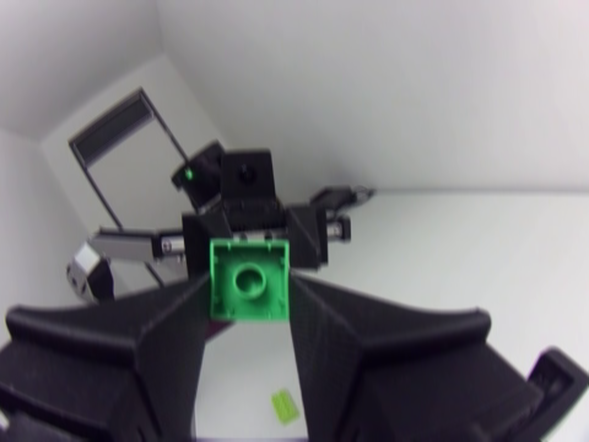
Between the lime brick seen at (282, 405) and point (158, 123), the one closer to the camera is the lime brick seen at (282, 405).
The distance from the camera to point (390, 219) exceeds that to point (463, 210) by 0.21 m.
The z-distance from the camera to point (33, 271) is 1.19 m.
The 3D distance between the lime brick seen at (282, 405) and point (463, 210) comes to 0.60 m.
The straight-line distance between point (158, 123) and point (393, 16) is 2.78 m.
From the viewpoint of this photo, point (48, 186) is 1.94 m away.
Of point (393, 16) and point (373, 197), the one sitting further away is point (373, 197).
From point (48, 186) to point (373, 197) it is 2.86 m.
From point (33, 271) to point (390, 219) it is 2.02 m.
